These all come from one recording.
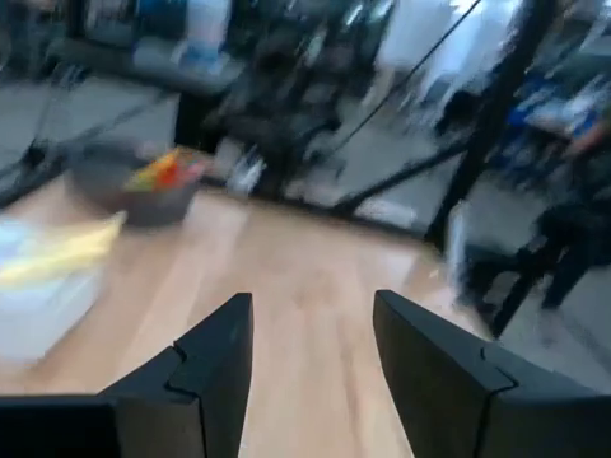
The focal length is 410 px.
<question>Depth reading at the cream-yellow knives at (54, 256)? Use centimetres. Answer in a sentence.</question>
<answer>Looking through the camera, the cream-yellow knives at (54, 256) are about 38.1cm away.</answer>
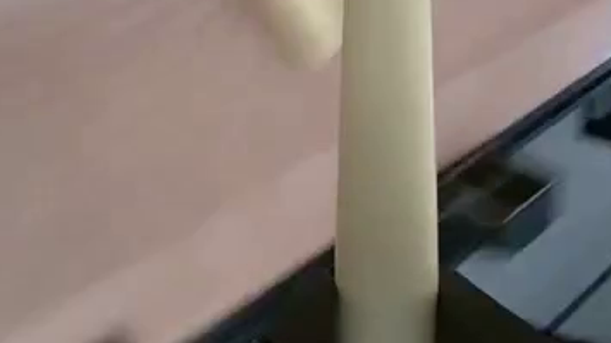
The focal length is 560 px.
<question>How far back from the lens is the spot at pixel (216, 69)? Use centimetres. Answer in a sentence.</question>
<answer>The distance from the camera to the spot at pixel (216, 69) is 20.7cm.</answer>
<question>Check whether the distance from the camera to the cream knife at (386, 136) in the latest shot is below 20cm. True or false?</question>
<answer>True</answer>
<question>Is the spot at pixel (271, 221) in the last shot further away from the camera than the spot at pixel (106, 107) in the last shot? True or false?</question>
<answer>True</answer>
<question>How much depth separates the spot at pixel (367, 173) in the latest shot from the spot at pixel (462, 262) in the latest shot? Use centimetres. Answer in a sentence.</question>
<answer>The depth gap between the spot at pixel (367, 173) in the latest shot and the farther spot at pixel (462, 262) in the latest shot is 17.1cm.</answer>
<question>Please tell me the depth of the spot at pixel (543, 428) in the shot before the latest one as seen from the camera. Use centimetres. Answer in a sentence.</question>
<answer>As far as I can tell, the spot at pixel (543, 428) in the shot before the latest one is 5.0cm from the camera.</answer>
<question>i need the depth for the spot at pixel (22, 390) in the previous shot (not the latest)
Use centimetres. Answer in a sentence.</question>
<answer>The spot at pixel (22, 390) in the previous shot (not the latest) lies at roughly 32.5cm from the camera.</answer>
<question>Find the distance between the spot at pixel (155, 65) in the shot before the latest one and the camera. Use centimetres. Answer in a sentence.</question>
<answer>The spot at pixel (155, 65) in the shot before the latest one lies at roughly 111.5cm from the camera.</answer>
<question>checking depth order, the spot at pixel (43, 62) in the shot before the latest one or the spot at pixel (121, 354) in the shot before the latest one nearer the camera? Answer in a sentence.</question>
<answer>Between the spot at pixel (43, 62) in the shot before the latest one and the spot at pixel (121, 354) in the shot before the latest one, the one more in the foreground is the spot at pixel (121, 354) in the shot before the latest one.</answer>
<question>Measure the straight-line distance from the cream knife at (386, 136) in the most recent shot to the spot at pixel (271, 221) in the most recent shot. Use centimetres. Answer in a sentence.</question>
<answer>A string stretched from the cream knife at (386, 136) in the most recent shot to the spot at pixel (271, 221) in the most recent shot would measure 15.5cm.</answer>
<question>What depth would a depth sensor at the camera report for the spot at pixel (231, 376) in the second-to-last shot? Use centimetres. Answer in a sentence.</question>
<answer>The distance between the lens and the spot at pixel (231, 376) in the second-to-last shot is 7.7cm.</answer>
